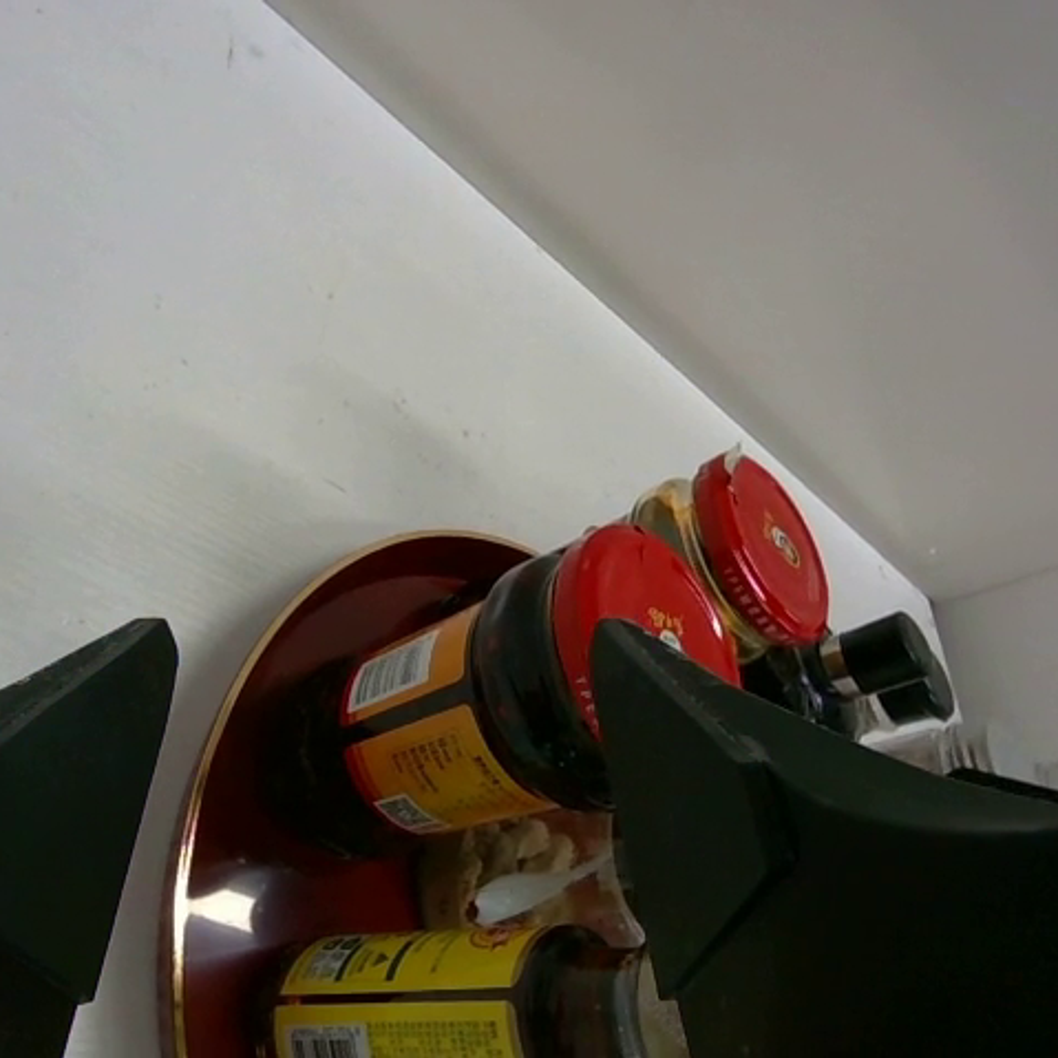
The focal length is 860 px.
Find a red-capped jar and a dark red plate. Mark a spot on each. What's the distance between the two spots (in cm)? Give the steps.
Red-capped jar: pixel (734, 520), depth ~ 25.7 cm
Dark red plate: pixel (252, 893), depth ~ 25.1 cm
Offset across the image ~ 18.0 cm
Depth offset = 25.7 - 25.1 = 0.6 cm
Straight-line distance = sqrt(offset across the image**2 + depth offset**2) = sqrt(18.0**2 + 0.6**2) = 18.0 cm
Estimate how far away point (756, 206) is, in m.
0.561
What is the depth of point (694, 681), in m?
0.108
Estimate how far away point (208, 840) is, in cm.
24.5
